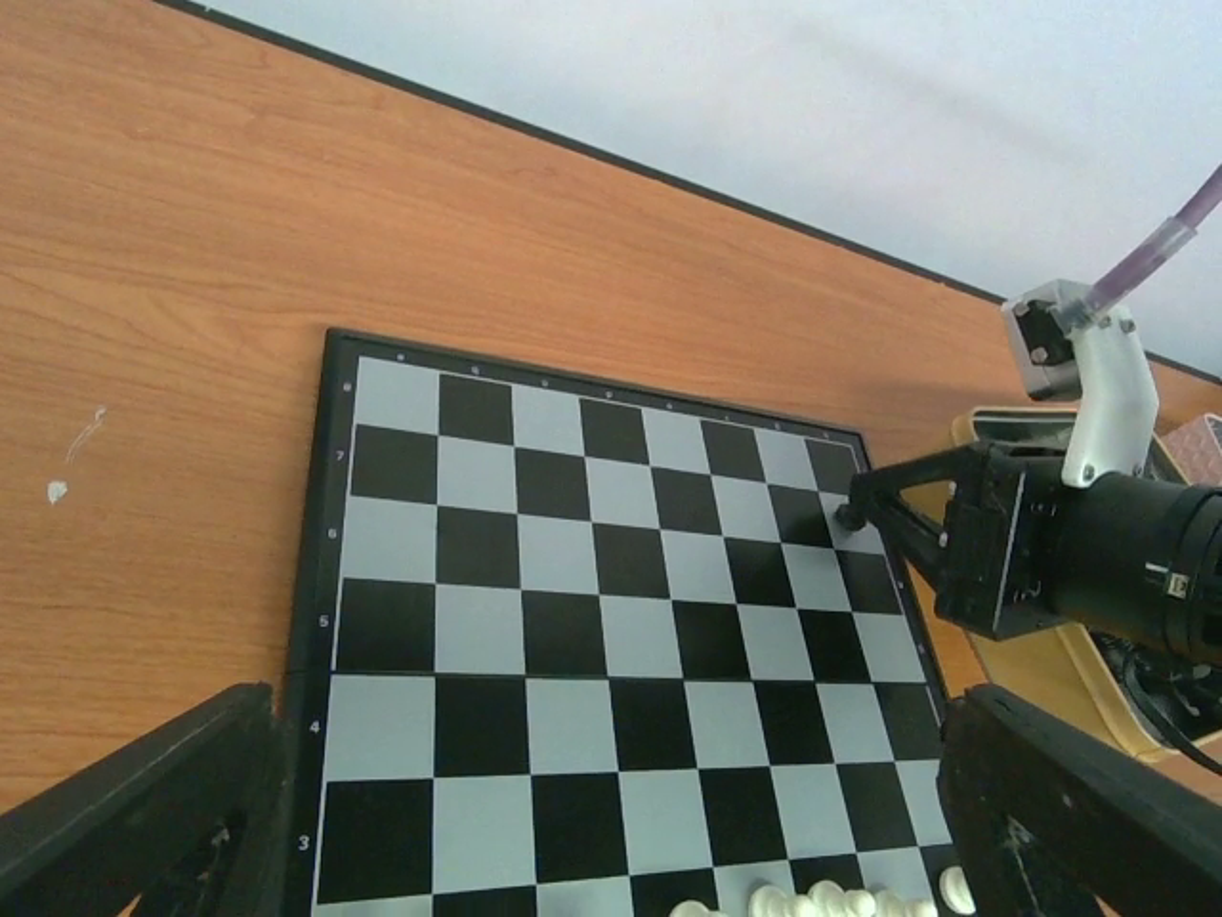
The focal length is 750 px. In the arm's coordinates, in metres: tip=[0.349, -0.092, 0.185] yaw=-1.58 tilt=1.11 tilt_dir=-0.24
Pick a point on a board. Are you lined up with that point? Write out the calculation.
Board: at (604, 677)
Where the gripper would land if lowered vertically: (382, 878)
Error right in the image ~ 0.067 m
Error up in the image ~ 0.069 m
Image right, in the arm's axes = (cos(yaw), sin(yaw)) = (cos(-1.58), sin(-1.58)) = (-0.009, -1.000)
Image up, in the arm's axes = (-sin(yaw), cos(yaw)) = (1.000, -0.009)
Move = error right * image right + error up * image up = 0.067 * (-0.009, -1.000) + 0.069 * (1.000, -0.009) = (0.068, -0.068) m
Goal = tip + move = (0.349, -0.092) + (0.068, -0.068) = (0.417, -0.160) m
Distance to move = sqrt(0.068**2 + (-0.068)**2) = 0.096 m
Lined up (within 0.02 m)? 0.096 >= 0.02, so no
